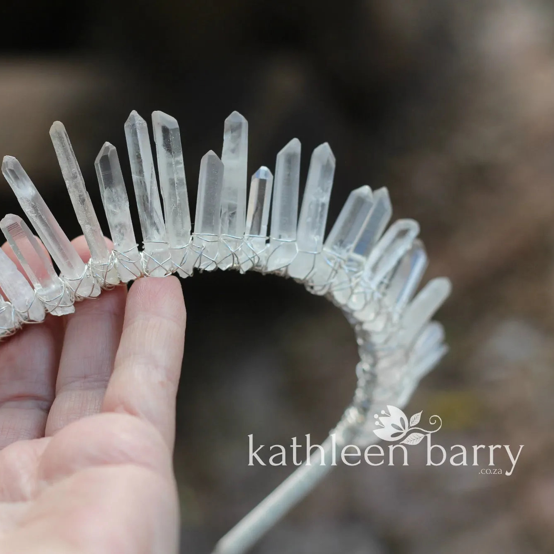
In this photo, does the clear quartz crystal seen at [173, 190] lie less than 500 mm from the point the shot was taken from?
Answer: yes
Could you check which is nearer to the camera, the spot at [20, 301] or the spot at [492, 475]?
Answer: the spot at [20, 301]
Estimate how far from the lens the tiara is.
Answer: about 208 mm
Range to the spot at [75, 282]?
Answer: about 211 mm
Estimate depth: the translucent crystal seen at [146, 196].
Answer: about 206 mm
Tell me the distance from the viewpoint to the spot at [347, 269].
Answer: about 224 mm
